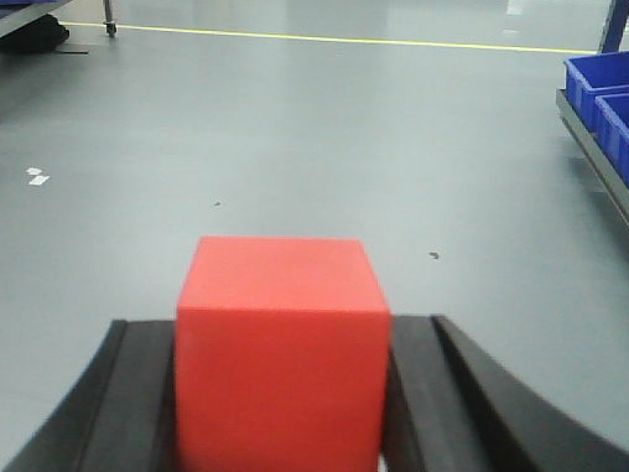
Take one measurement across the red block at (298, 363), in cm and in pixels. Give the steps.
Actual size ≈ 3.4 cm
Edge pixels: (175, 361), (387, 365)
Apparent size = sqrt((387 - 175)^2 + (365 - 361)^2) = 212 px
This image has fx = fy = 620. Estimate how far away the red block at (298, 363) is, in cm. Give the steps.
Distance from the camera = focal length * actual size / apparent size = 620 * 3.4 / 212 = 9.9 cm
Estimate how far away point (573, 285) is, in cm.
168.0
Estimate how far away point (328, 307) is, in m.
0.10
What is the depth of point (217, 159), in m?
2.35
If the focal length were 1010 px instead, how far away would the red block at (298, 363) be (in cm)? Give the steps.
Distance from the camera = focal length * actual size / apparent size = 1010 * 3.4 / 212 = 16.2 cm
